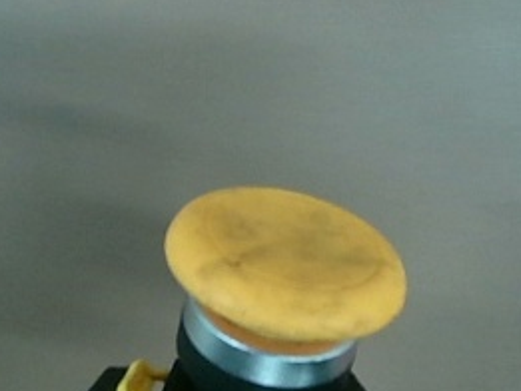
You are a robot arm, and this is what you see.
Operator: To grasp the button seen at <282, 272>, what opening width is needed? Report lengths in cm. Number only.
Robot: 4.1
